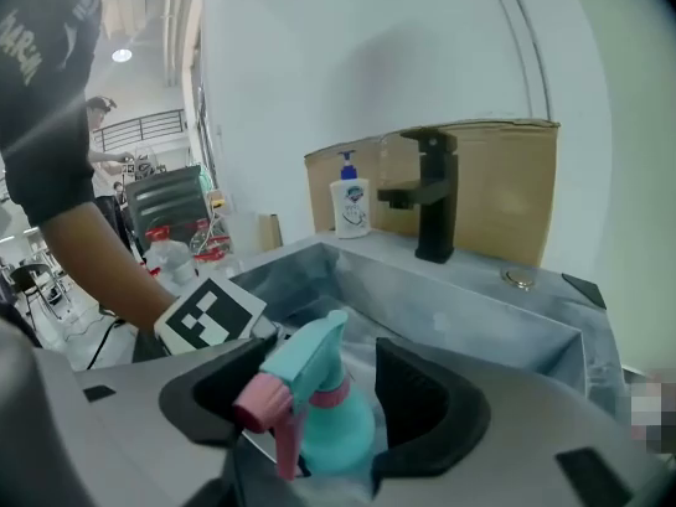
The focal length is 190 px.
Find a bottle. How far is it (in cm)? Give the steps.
Location: (350, 191)
Endpoints: (331, 194), (369, 194)
Apparent size = 369 - 331 = 38 px
Physical size ≈ 7.4 cm
Depth = focal length * physical size / apparent size = 190 * 7.4 / 38 = 37.0 cm
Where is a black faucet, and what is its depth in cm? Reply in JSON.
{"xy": [435, 191], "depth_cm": 17.9}
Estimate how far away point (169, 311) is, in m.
0.115
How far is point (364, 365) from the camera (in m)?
0.257
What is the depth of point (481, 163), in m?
0.216
